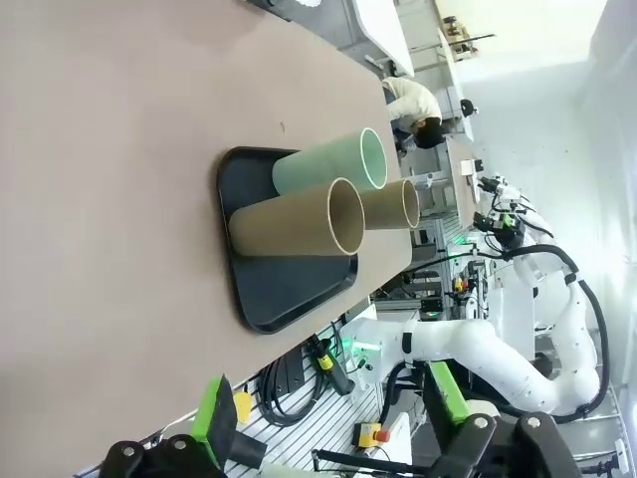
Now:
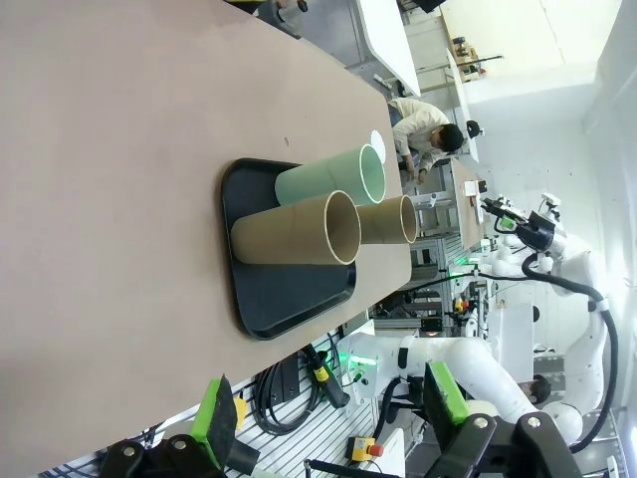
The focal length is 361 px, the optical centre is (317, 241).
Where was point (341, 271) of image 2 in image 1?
[344, 259]
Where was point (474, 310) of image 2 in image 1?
[473, 289]
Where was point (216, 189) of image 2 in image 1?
[212, 181]
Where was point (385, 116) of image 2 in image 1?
[381, 98]
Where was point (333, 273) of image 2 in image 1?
[336, 261]
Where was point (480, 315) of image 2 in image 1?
[479, 294]
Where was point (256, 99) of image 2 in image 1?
[249, 84]
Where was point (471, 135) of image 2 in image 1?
[465, 114]
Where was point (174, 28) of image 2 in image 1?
[161, 15]
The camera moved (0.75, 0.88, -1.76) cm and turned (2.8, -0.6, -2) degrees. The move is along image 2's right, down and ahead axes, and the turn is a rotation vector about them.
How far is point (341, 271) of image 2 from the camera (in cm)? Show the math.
Match in image 1: (344, 259)
Lens distortion: small
Without the rotation = (344, 259) rotated by (-2.8, 0.6, 2) degrees = (347, 278)
Shift in y = 278 - 271 = 7 px, too small to triangulate
Depth by eye ~ 72.1 cm
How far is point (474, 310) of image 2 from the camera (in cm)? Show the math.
Match in image 1: (473, 289)
Lens distortion: too large to triangulate
Depth by eye ~ 266.7 cm
